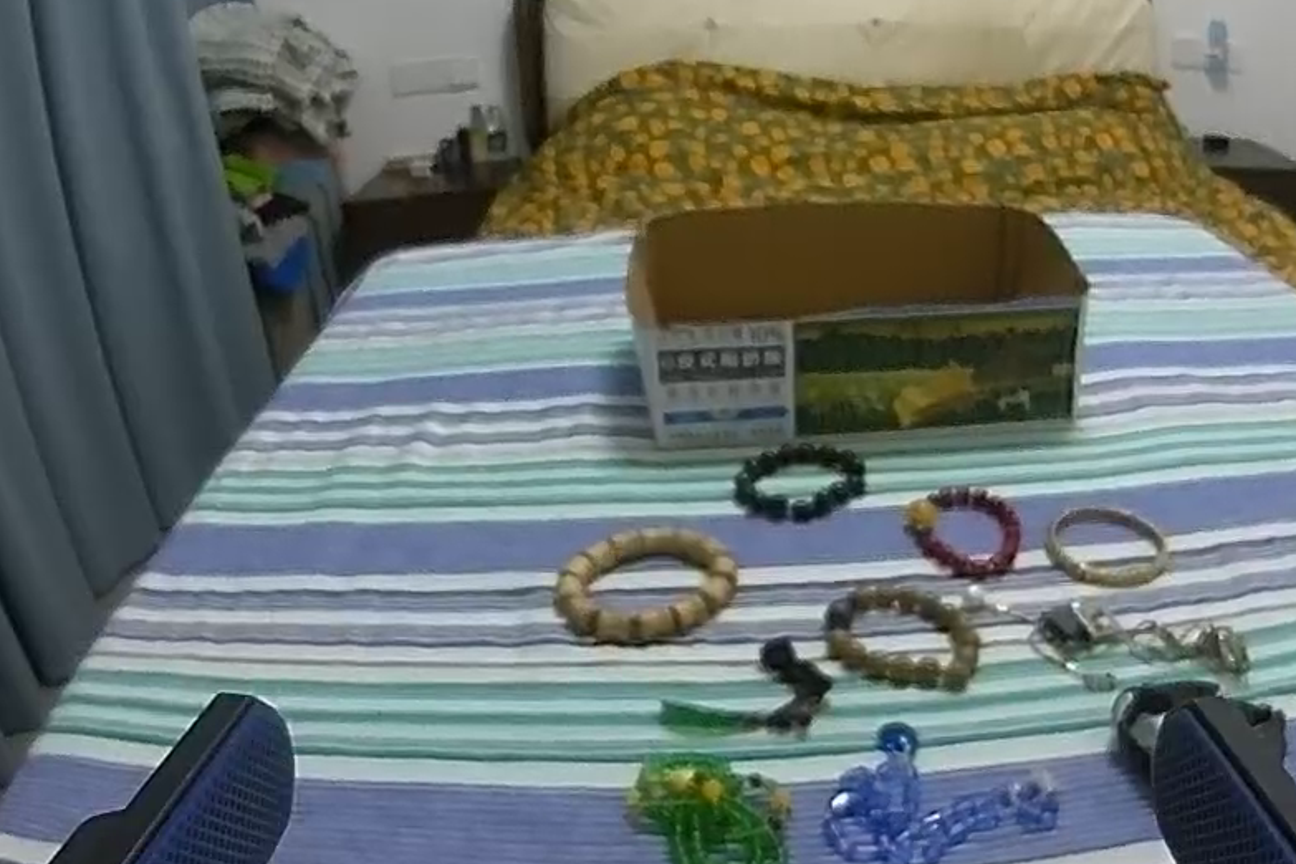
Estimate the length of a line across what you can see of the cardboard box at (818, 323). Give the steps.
Real span ≈ 27.4 cm
Edges: (635, 333), (1083, 310)
Span in the image = √((1083 − 635)² + (333 − 310)²) = 449 px
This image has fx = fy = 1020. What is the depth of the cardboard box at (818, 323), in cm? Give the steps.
Depth = focal length × real span / span in the image = 1020 × 27.4 / 449 = 62.2 cm
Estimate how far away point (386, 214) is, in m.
2.557
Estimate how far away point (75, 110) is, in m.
1.559
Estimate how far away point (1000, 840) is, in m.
0.345
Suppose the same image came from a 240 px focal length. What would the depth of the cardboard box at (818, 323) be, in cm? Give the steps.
Depth = focal length × real span / span in the image = 240 × 27.4 / 449 = 14.6 cm
